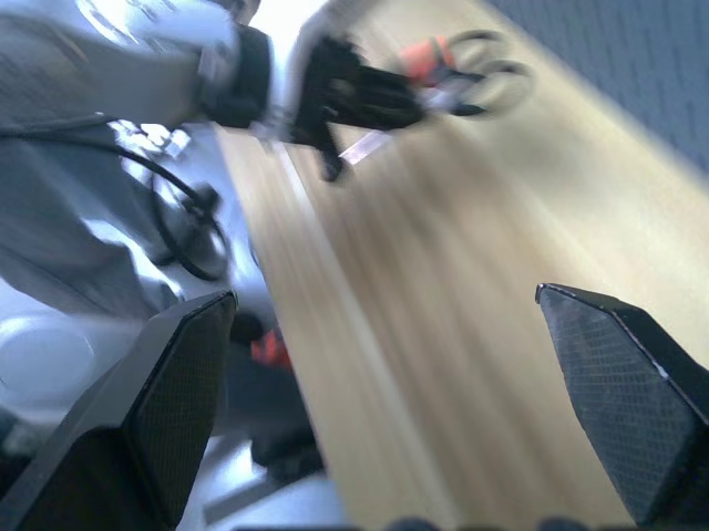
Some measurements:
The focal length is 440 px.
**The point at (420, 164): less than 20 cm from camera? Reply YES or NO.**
NO

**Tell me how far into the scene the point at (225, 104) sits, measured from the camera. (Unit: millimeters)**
233 mm

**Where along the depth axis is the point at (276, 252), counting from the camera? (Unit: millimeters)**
334 mm

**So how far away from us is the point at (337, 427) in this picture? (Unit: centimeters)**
25.9 cm

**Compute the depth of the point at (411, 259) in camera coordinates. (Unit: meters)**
0.302 m

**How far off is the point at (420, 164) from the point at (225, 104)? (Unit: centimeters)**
16.3 cm

